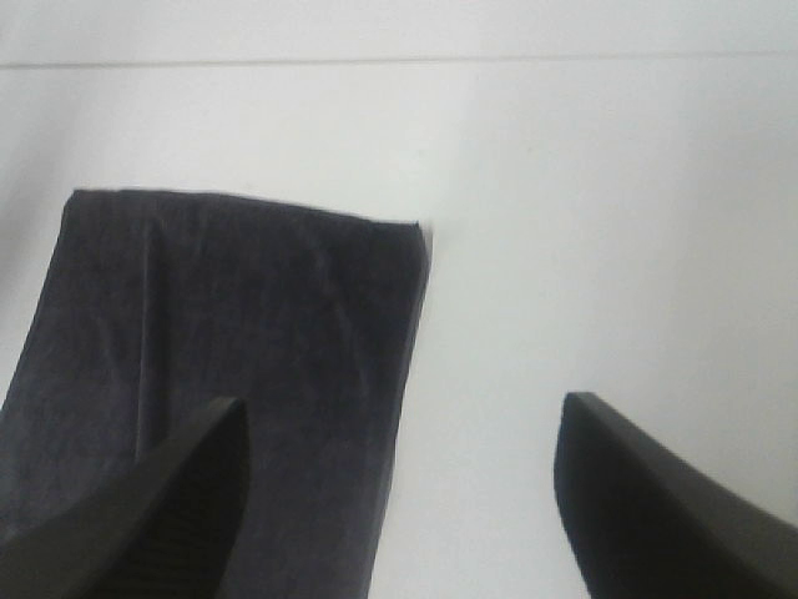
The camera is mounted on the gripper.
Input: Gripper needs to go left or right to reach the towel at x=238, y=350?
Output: left
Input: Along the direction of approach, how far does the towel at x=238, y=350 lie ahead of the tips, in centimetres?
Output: 30.3cm
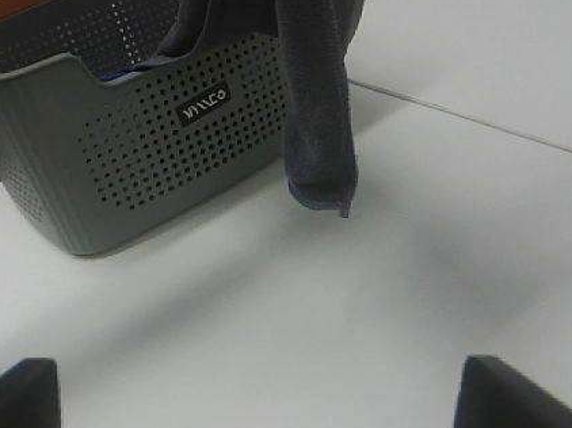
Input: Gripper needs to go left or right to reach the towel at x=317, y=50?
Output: right
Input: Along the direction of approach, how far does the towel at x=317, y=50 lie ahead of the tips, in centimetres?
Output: 24.4cm
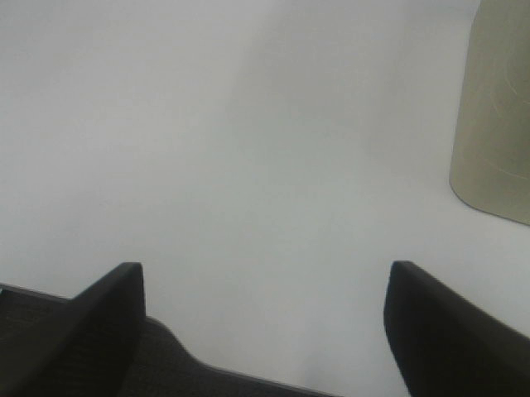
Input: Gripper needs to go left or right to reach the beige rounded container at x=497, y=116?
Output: right
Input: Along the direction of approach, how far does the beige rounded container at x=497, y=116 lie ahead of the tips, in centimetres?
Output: 20.1cm
